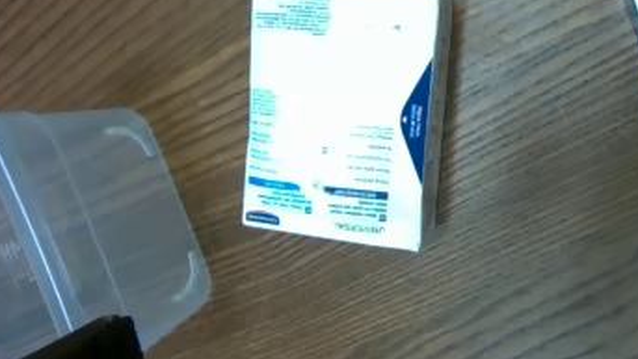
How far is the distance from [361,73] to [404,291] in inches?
4.41

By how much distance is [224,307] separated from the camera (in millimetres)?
339

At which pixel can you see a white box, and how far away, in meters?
(345, 110), 0.250 meters

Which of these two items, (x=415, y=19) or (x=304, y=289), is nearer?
(x=415, y=19)

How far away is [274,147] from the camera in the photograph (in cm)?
26.3

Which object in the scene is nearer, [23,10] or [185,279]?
[185,279]

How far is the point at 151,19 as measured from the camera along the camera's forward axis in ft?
1.06

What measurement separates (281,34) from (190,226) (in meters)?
0.13

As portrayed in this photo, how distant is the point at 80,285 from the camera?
0.25 m

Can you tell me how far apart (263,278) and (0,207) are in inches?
6.72

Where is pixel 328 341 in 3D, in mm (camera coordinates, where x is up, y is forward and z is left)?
(-82, 318, -6)

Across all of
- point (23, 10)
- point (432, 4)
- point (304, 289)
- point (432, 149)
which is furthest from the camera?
point (23, 10)

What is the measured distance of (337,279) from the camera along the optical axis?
0.31 metres

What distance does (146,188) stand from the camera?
1.034ft

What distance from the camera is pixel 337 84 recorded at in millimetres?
249

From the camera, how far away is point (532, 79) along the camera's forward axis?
250 millimetres

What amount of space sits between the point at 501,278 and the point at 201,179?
0.527ft

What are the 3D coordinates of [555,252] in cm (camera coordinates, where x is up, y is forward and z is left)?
(-3.3, 26.2, -10.6)
